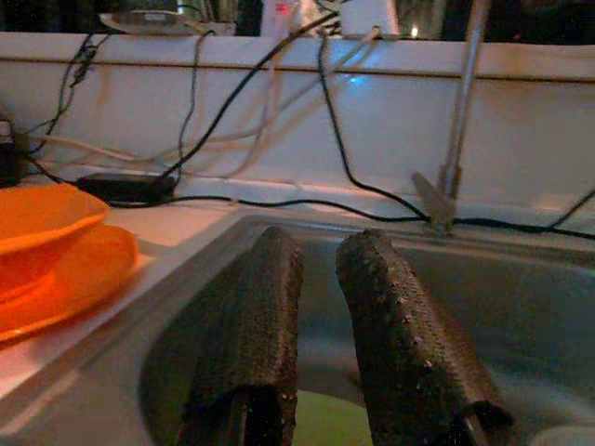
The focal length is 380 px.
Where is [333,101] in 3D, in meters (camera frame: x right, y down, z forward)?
(0.049, -0.155, 0.498)

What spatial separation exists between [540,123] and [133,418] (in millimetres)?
522

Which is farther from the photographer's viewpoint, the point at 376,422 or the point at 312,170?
the point at 312,170

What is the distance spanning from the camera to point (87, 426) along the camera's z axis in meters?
0.17

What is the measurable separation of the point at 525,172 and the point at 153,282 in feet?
1.54

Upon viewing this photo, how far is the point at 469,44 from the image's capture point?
0.41 meters

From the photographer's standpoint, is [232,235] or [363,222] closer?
[232,235]

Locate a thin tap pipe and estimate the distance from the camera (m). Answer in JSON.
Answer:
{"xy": [456, 120], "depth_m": 0.438}

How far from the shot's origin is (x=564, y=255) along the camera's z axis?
429 millimetres

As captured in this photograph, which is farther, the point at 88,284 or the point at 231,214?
the point at 231,214

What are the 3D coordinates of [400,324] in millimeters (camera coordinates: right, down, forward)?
(18, 19, 65)

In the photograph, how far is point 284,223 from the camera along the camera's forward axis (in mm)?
486

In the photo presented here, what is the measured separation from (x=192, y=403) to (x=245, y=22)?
1.931ft

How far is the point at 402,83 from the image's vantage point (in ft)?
1.55

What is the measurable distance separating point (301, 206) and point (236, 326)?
0.48 m

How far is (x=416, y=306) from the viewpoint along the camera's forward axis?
6.7 cm

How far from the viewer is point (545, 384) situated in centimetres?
42.7

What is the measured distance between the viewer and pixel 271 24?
538 millimetres
